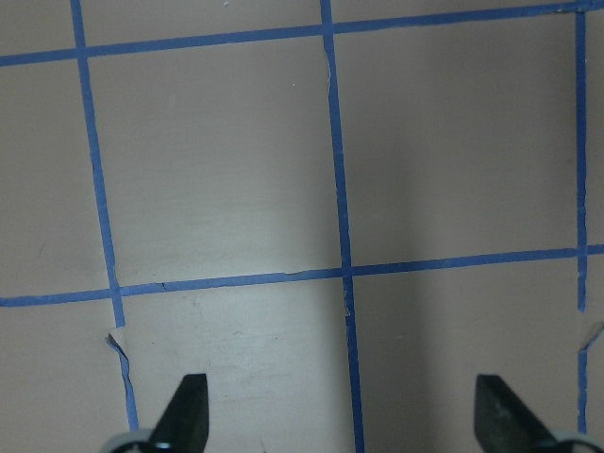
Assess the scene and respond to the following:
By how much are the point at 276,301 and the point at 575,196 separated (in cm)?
32.3

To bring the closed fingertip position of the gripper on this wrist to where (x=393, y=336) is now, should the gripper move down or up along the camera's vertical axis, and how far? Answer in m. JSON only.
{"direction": "down", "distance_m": 0.059}

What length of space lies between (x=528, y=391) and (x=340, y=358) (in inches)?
8.13

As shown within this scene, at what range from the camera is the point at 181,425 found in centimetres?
11.6

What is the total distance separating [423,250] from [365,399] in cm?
17.3

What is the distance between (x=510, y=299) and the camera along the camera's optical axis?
17.91 inches

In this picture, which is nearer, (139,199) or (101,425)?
(139,199)

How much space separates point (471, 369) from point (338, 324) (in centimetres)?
15.1

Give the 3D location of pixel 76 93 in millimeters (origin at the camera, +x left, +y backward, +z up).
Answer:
(227, -431, 130)

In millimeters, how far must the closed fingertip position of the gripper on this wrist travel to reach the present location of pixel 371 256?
296

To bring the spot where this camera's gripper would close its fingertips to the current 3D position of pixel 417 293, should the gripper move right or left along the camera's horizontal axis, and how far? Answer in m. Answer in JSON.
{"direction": "right", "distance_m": 0.104}

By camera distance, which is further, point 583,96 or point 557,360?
point 557,360

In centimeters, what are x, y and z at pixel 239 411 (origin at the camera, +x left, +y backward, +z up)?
(7.2, -47.3, -20.2)

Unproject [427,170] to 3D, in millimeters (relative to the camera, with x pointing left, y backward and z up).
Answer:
(-121, -439, 56)

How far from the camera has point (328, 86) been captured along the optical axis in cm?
42.9

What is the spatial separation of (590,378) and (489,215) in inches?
8.35

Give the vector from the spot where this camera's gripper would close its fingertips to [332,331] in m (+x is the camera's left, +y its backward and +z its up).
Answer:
(-0.016, -0.300, -0.053)

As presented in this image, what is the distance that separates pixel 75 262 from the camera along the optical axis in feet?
1.485

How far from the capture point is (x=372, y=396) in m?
0.470

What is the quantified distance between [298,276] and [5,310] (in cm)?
31.2

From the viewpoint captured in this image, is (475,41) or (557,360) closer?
(475,41)

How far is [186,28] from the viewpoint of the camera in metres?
0.423

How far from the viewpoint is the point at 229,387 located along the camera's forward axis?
1.540 ft

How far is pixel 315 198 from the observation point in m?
0.443

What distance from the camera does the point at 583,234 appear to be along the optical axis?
0.446m
